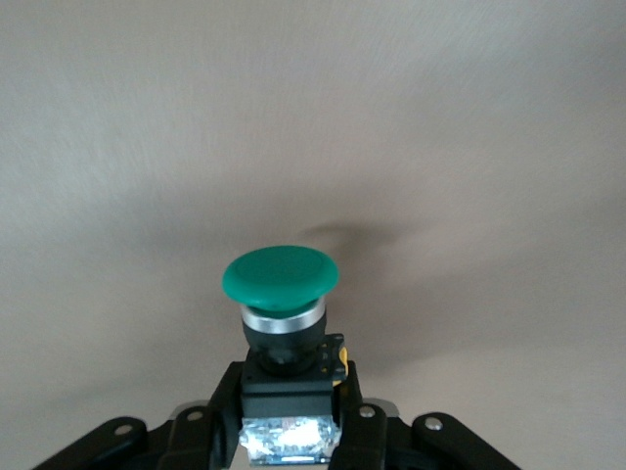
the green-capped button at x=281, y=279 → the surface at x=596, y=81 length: 13.3 cm.
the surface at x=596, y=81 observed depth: 13.6 cm.
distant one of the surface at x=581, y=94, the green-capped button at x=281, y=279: The surface at x=581, y=94.
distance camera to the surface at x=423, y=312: 16.9 cm.
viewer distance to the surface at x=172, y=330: 18.2 cm.
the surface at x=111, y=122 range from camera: 15.3 cm.
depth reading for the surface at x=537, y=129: 14.2 cm.
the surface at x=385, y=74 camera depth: 14.0 cm.
